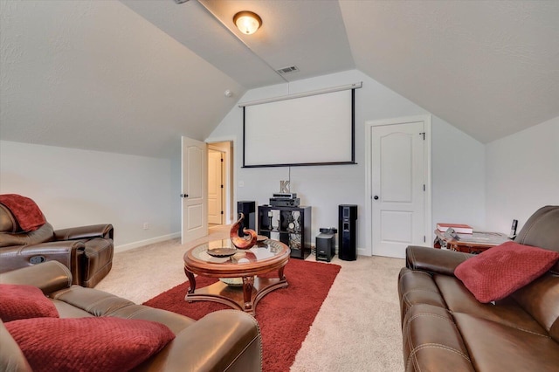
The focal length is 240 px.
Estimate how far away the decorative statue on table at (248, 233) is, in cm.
230.9
